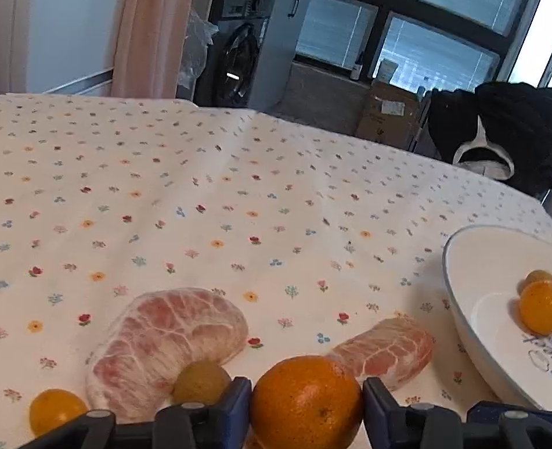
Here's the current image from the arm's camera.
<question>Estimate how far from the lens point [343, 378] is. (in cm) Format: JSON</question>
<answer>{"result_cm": 13.5}</answer>
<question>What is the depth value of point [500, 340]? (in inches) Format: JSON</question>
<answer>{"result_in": 9.5}</answer>
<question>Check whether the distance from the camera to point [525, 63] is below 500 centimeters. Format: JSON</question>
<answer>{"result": true}</answer>
